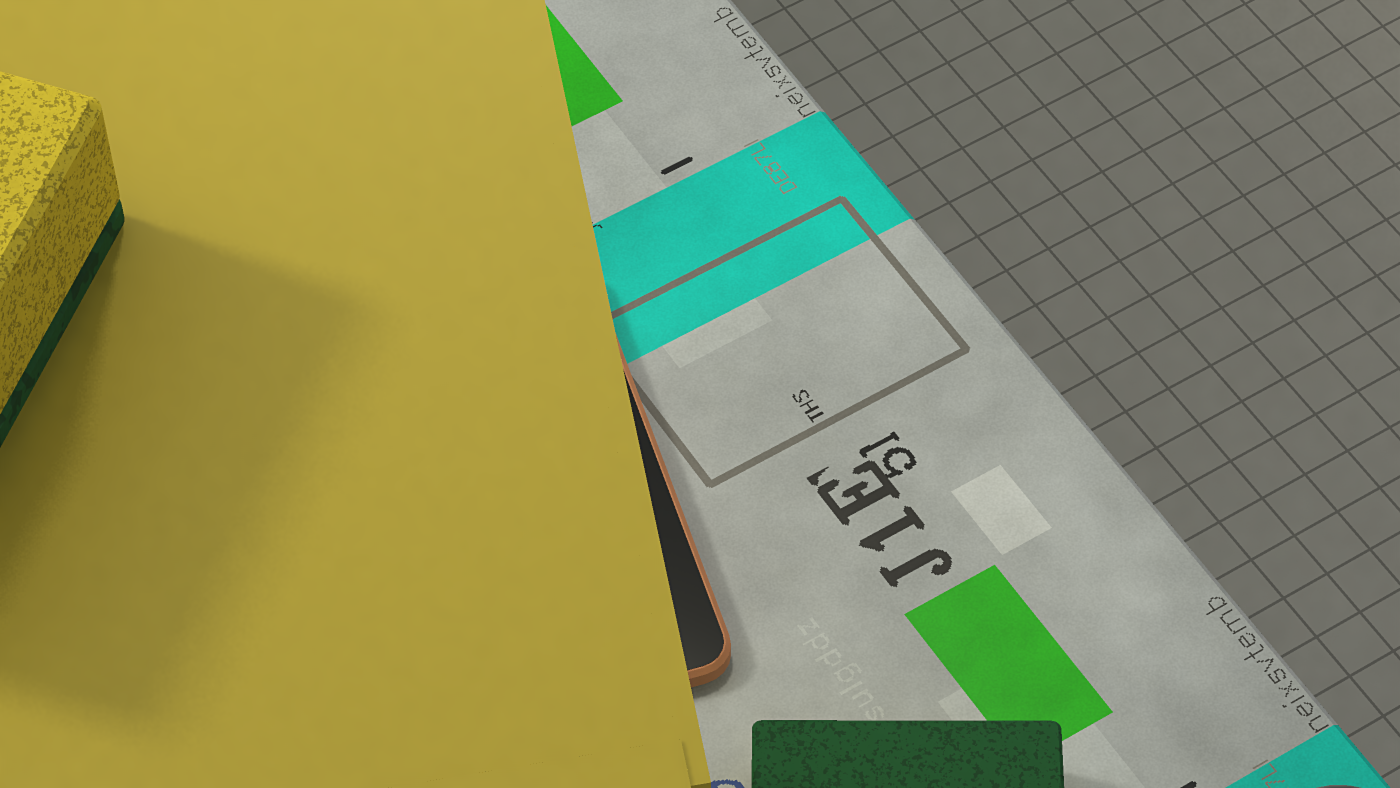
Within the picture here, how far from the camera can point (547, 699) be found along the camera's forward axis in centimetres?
69.3

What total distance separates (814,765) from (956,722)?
0.042 m

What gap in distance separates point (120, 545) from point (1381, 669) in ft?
5.027

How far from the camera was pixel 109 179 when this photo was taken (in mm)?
738

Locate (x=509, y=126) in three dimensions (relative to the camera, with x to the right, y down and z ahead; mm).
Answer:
(-35, -50, 765)

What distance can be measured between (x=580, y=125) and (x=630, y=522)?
0.605 m

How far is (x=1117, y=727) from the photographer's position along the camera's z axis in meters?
1.177

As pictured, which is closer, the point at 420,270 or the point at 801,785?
the point at 420,270

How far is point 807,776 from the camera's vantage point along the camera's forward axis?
3.734 ft

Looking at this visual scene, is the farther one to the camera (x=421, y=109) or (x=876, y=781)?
(x=876, y=781)

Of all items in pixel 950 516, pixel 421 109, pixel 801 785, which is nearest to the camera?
pixel 421 109

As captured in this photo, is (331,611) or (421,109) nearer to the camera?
(331,611)

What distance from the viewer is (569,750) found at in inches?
27.05

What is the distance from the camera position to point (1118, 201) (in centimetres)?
235.2

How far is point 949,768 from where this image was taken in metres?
1.139

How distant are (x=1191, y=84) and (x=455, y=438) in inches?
67.70

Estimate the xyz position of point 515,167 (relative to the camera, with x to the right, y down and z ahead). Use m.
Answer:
(-0.034, -0.042, 0.759)

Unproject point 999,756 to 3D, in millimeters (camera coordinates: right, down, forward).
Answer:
(83, 100, 1141)

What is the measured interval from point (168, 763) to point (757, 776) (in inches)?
18.33

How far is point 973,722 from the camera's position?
45.17 inches

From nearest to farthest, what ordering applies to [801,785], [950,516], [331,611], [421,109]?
[331,611]
[421,109]
[801,785]
[950,516]

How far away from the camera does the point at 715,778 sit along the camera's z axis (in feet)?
3.836

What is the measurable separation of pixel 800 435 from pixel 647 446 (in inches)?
1.87
